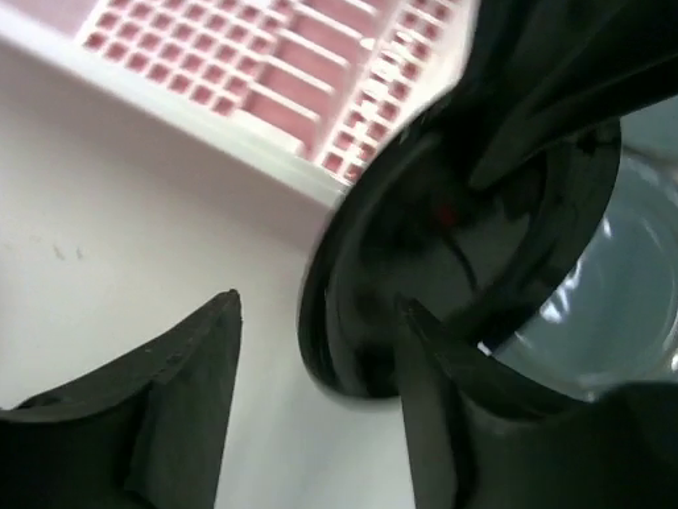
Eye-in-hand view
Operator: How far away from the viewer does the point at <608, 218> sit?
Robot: 41.7 centimetres.
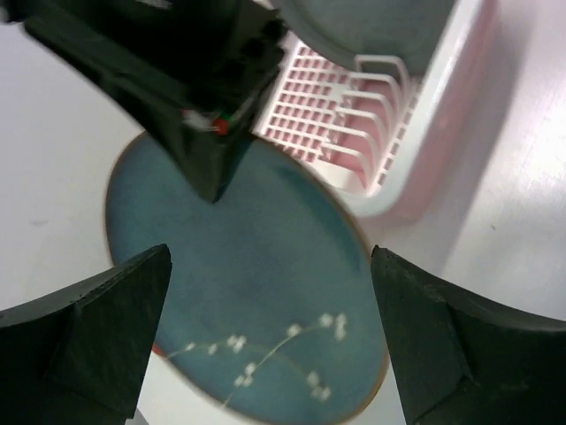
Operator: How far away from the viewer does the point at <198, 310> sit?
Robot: 26.1 centimetres.
